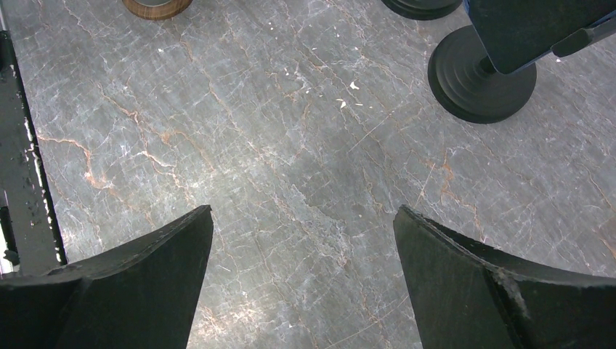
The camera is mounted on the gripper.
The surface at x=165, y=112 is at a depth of 0.349 metres.
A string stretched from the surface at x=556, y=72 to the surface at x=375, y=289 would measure 0.313 metres.
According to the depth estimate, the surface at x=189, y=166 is 0.337 metres from the camera.
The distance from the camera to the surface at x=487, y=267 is 0.076 metres.
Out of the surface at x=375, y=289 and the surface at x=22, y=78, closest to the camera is the surface at x=375, y=289.
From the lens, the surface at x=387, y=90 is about 0.348 metres away.
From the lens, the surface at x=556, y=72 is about 0.349 metres away.
